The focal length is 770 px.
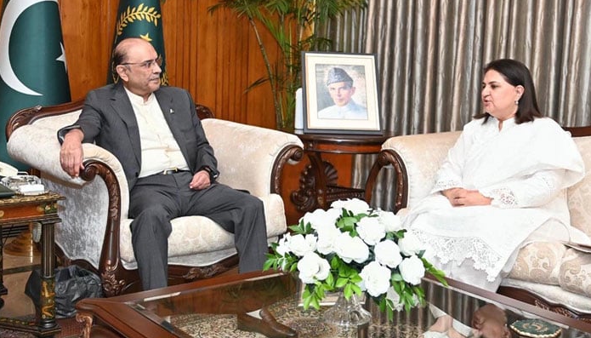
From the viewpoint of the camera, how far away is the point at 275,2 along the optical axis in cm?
509

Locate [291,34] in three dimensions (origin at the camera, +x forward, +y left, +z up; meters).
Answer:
(5.85, 0.03, 1.02)

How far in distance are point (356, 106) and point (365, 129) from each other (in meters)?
0.16

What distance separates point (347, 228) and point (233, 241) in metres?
1.51

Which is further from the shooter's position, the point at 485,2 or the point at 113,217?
the point at 485,2

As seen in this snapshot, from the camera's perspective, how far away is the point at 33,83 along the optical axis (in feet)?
14.2

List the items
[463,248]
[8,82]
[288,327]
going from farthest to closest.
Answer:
[8,82]
[463,248]
[288,327]

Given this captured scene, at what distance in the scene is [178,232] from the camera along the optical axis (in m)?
3.38

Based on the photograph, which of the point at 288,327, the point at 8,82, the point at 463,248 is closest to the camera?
the point at 288,327

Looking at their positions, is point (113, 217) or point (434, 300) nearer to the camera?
point (434, 300)

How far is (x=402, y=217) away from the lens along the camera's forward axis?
367 cm

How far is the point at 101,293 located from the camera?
3.43 meters

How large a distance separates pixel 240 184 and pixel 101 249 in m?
0.88

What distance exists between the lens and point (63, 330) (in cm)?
331

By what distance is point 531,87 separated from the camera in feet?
12.1

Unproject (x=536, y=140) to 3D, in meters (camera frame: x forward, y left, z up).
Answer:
(3.55, -1.11, 0.13)

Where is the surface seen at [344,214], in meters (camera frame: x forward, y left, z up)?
(2.22, -0.14, -0.13)

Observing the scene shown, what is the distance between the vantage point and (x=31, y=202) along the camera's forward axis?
9.67ft

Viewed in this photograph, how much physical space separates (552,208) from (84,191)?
2152 mm

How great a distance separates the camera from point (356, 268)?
7.06 ft

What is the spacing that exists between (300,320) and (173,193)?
156cm

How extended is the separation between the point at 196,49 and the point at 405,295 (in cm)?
370

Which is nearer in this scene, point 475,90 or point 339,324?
point 339,324
